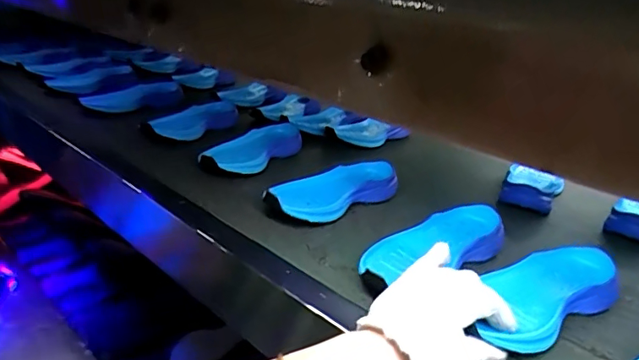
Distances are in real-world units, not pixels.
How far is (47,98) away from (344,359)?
1.013m

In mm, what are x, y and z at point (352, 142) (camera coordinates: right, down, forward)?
(68, -76, 991)

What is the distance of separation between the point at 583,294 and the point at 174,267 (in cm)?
49.2

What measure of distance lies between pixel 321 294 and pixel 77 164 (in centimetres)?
51.3

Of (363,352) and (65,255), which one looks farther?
(65,255)

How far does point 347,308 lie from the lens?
491mm

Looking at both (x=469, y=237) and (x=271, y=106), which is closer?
(x=469, y=237)

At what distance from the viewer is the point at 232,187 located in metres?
0.753

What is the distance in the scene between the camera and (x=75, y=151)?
0.795 meters

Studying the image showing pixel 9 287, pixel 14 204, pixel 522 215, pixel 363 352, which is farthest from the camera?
pixel 14 204

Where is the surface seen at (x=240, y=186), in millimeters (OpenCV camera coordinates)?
(-122, 10, 756)

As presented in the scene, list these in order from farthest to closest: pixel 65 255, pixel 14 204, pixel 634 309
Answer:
pixel 14 204 → pixel 65 255 → pixel 634 309

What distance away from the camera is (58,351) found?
1.039 metres

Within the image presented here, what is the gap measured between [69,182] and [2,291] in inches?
17.39

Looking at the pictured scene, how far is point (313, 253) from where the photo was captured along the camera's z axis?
1.913ft

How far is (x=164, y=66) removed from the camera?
1562mm

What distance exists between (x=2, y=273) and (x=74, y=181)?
0.443 meters

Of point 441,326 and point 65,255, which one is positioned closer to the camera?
point 441,326

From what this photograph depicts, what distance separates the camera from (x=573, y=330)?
49.1 centimetres

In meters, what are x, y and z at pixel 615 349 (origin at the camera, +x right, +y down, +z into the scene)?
(0.287, 0.164, 0.475)

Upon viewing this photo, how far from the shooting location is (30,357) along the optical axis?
103.0 cm

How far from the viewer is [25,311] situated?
101.9 centimetres

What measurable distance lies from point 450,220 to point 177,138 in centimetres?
51.7
